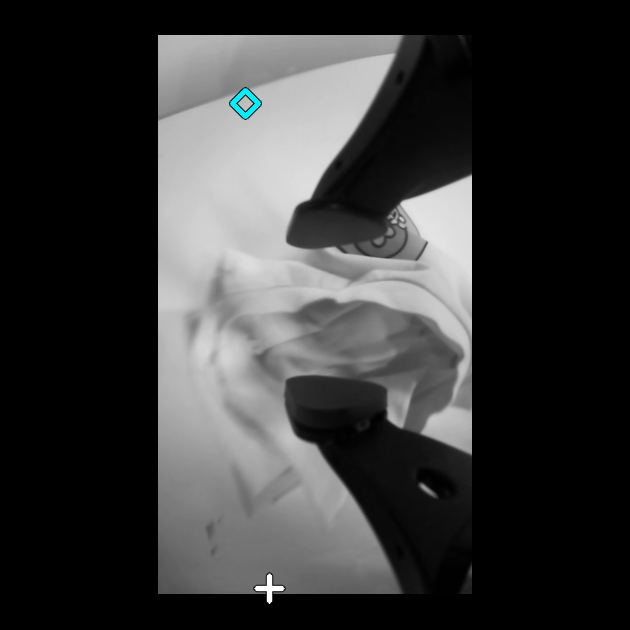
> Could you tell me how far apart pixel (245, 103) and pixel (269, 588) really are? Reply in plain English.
Pixel (245, 103) and pixel (269, 588) sit about 48.8 cm from each other.
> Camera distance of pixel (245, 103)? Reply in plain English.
Pixel (245, 103) appears at a camera distance of 28.9 cm.
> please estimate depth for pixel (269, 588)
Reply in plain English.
The distance from the camera to pixel (269, 588) is 18.5 cm.
